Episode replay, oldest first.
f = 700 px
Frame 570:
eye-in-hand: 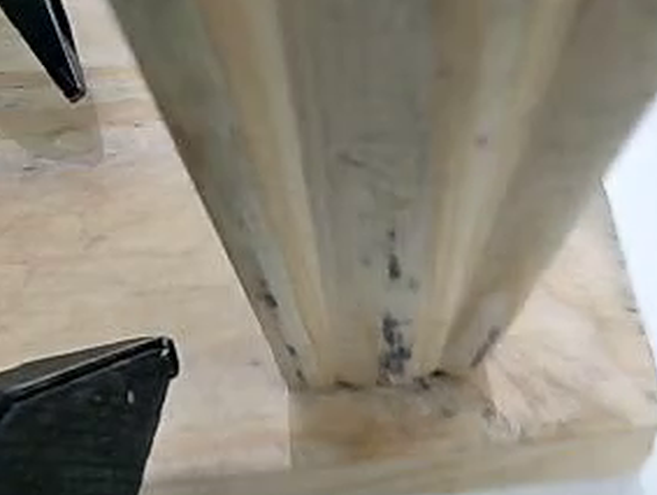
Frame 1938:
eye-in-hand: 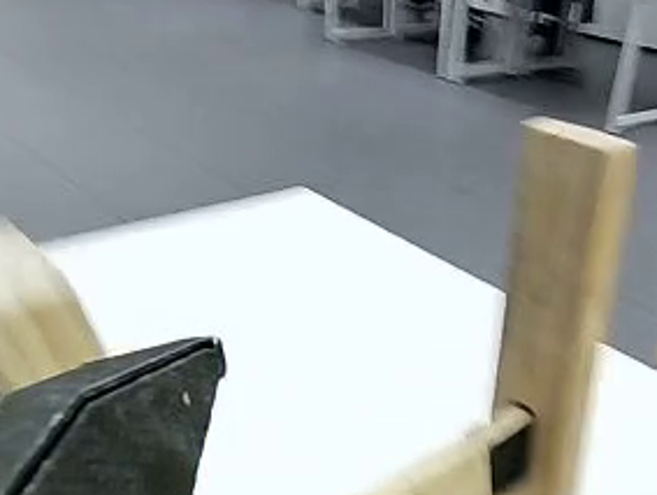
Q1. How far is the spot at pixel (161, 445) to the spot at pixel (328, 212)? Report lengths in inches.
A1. About 26.7 inches.

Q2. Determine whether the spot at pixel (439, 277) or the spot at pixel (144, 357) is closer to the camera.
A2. The spot at pixel (144, 357).

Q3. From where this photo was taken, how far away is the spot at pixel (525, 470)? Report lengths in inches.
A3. About 9.0 inches.

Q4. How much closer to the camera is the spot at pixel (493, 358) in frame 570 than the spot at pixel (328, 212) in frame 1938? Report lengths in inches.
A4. 24.9 inches.

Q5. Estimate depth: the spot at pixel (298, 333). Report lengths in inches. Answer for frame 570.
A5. About 4.3 inches.

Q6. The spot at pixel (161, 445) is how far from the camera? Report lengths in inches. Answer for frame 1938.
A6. About 3.4 inches.

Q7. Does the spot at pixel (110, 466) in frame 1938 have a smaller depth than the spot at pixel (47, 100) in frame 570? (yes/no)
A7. Yes.

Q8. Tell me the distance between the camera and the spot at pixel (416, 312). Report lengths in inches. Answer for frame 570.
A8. About 4.0 inches.

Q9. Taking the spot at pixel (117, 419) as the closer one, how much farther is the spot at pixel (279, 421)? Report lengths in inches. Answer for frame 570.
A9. About 1.6 inches.

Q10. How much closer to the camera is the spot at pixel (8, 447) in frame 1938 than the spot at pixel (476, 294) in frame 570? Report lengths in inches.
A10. 1.1 inches.

